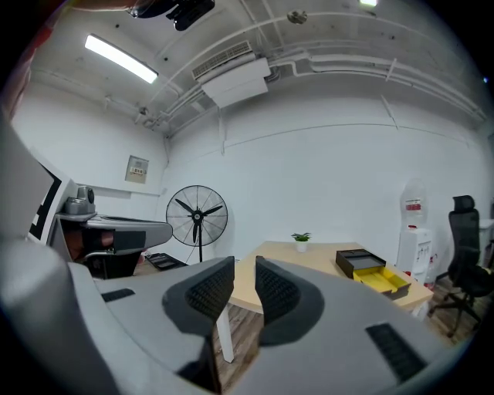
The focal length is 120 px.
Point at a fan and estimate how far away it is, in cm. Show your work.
Location: (196, 211)
Opposite edges: (171, 199), (220, 235)
Apparent size = √((220 − 171)² + (235 − 199)²) = 61 px
Real size ≈ 74.0 cm
Distance from the camera = focal length × real size / apparent size = 120 × 74.0 / 61 = 145.6 cm
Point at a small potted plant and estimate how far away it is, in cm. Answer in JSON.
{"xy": [301, 239], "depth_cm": 88.5}
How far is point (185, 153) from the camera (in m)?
2.146
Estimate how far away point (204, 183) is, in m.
1.820
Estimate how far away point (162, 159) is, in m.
2.341
